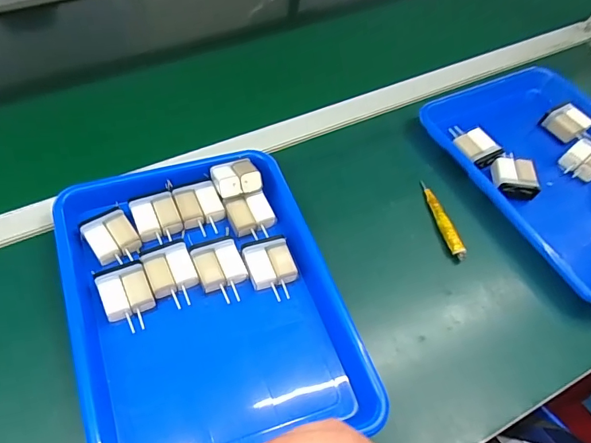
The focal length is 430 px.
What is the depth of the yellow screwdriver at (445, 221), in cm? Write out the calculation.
Edge pixels: (422, 181), (461, 260)
Actual size across the view ≈ 10.5 cm
Apparent size = sqrt((461 - 422)^2 + (260 - 181)^2) = 88 px
Depth = focal length * actual size / apparent size = 430 * 10.5 / 88 = 51.3 cm
